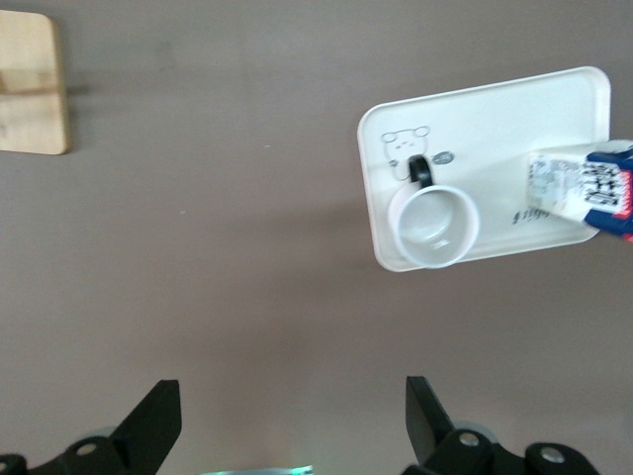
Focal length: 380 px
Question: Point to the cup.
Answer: column 434, row 227

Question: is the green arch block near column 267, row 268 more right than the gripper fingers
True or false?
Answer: Not in the image.

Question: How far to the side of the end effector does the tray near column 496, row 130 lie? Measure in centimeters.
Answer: 23.1 right

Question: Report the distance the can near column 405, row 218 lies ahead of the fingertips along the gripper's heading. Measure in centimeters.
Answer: Not in view.

